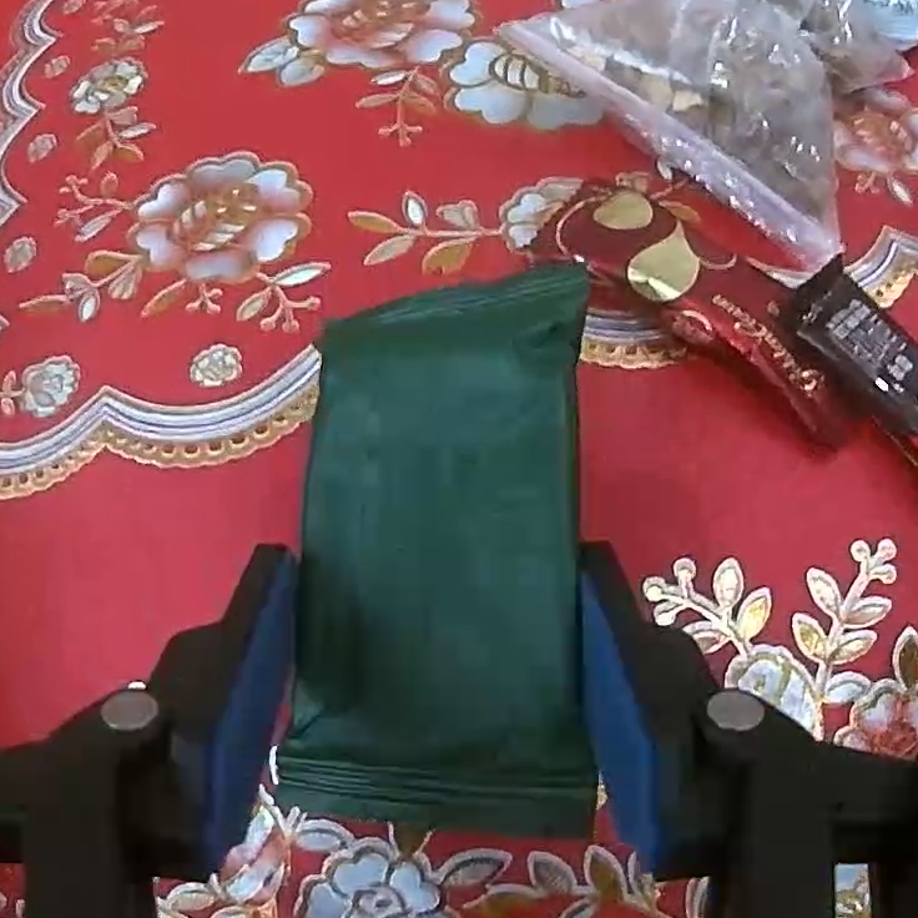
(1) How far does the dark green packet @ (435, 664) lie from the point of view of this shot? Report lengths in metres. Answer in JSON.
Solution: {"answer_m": 0.109}
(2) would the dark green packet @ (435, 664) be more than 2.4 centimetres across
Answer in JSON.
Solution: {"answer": true}
